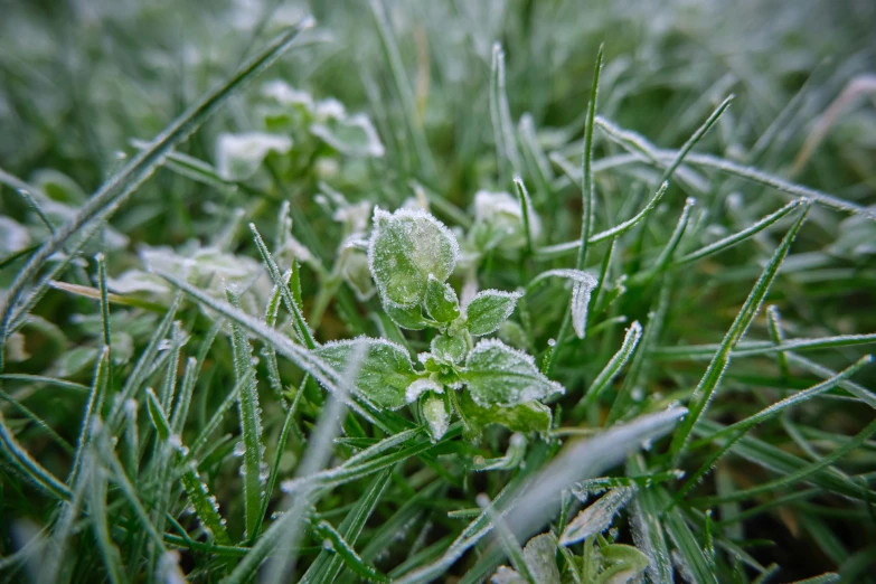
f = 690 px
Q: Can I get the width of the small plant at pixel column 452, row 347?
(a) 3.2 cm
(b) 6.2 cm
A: a
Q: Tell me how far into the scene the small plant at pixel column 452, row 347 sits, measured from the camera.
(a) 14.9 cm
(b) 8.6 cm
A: b
